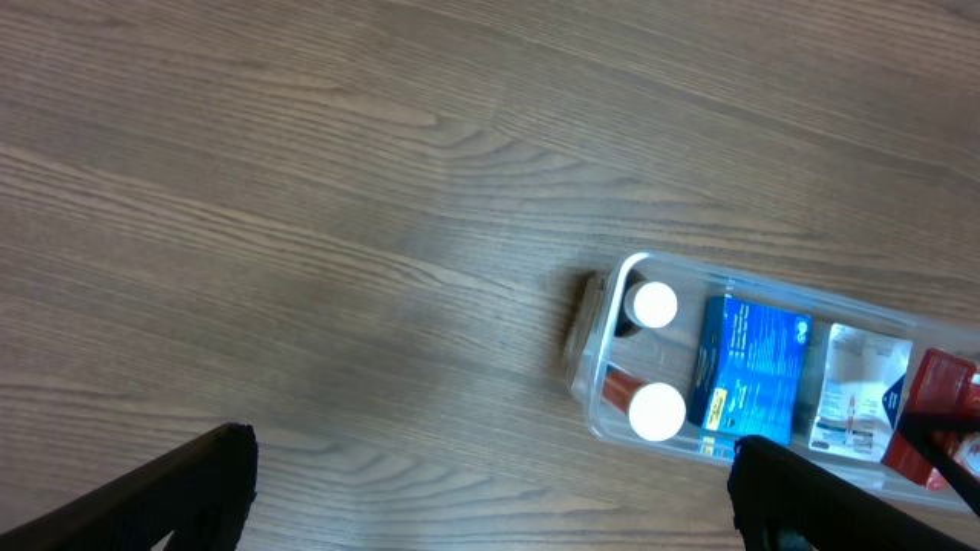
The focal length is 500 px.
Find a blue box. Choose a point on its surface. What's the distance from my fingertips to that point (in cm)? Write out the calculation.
Where the fingertips would meet: at (487, 453), depth ≈ 9.5 cm
Blue box: at (754, 334), depth ≈ 41.1 cm
Ahead = object depth − fingertip depth = 41.1 − 9.5 = 31.6 cm
Right of the fingertips ≈ 21.8 cm
Down from the fingertips ≈ 1.4 cm
Straight-line distance = √(ahead² + right² + down²) = √(31.6² + 21.8² + 1.4²) = 38.4 cm
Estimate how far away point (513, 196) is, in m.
0.42
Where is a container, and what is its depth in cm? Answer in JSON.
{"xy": [654, 352], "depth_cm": 43.6}
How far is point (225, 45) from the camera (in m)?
0.40
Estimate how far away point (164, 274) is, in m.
0.39
